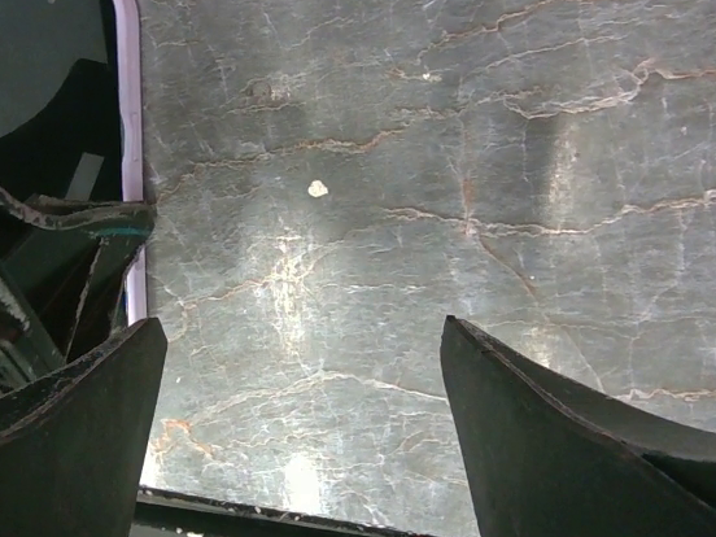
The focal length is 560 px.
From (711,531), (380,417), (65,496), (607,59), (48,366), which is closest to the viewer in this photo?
(711,531)

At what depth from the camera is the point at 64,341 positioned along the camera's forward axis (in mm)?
164

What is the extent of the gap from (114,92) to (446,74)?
0.13 m

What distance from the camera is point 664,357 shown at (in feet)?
0.67

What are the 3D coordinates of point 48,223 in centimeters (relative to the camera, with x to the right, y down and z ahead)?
(-8.4, -1.2, 14.4)

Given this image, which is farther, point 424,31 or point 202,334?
point 202,334

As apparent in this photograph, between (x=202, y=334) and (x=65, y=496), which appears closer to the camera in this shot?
(x=65, y=496)

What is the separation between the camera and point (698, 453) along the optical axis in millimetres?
66

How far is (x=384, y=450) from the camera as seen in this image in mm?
236

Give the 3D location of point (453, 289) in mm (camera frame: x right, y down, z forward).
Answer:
(35, 8, 210)

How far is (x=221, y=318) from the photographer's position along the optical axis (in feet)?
0.76

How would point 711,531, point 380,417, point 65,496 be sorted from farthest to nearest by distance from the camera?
1. point 380,417
2. point 65,496
3. point 711,531

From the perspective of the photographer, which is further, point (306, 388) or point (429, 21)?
point (306, 388)

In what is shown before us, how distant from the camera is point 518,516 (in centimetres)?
10.0

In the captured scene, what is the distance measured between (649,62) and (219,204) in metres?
0.15

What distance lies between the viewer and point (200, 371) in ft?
0.80

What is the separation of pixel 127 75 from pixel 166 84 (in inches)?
0.65

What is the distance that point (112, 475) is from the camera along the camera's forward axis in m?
0.11

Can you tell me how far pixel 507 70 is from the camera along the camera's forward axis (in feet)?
0.60

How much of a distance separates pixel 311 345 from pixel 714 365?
0.469 ft

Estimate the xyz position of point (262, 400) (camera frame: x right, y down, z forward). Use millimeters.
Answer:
(-42, 57, 241)

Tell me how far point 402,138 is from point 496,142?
31 millimetres

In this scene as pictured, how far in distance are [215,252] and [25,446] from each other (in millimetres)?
154
